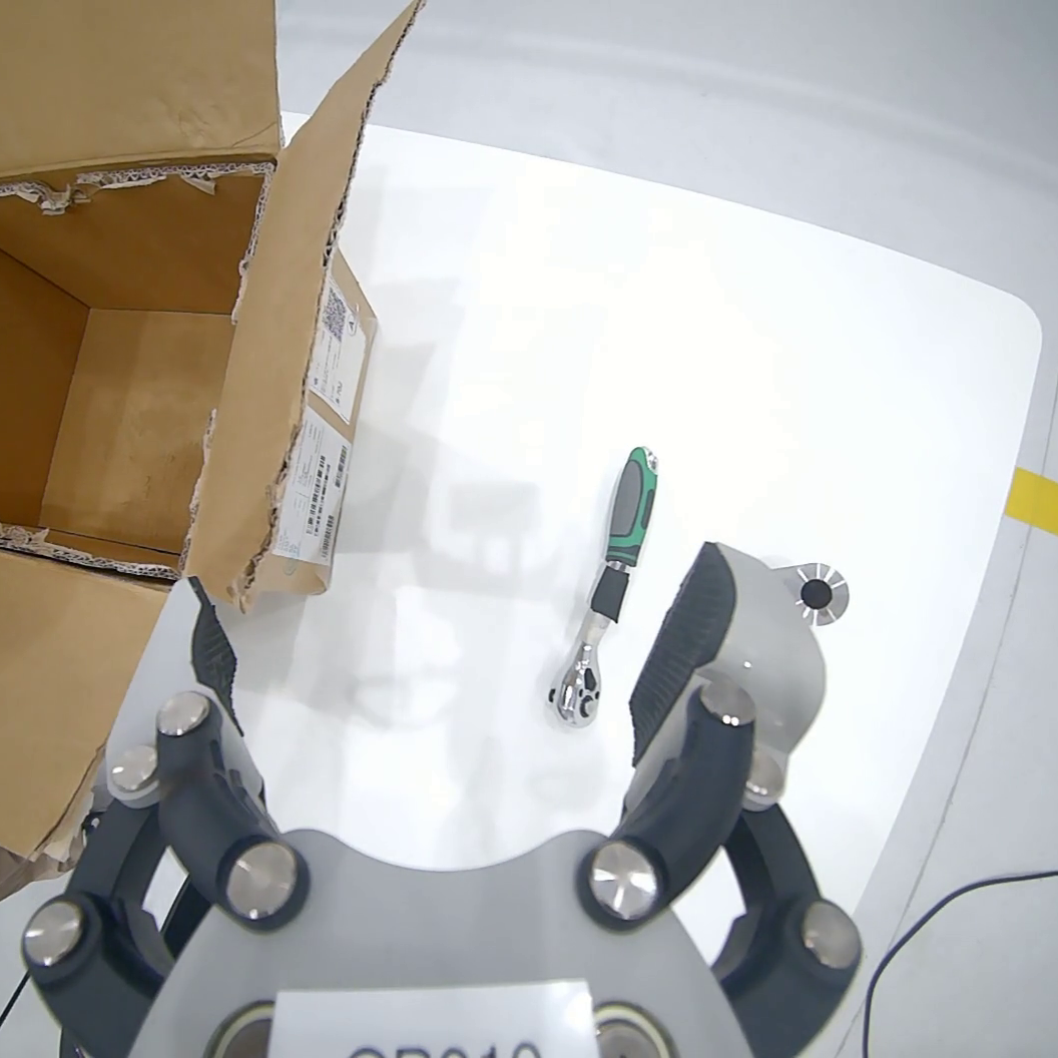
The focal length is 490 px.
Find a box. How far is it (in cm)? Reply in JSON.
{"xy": [107, 351], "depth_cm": 43.3}
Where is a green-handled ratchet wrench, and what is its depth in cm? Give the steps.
Location: (575, 699)
Edges: (566, 723), (643, 447)
Apparent size = √((643 - 566)² + (723 - 447)²) = 287 px
Actual size ≈ 20.3 cm
Distance = focal length · actual size / apparent size = 490 · 20.3 / 287 = 34.7 cm
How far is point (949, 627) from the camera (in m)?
0.319
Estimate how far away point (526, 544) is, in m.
0.369
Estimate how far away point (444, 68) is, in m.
1.171
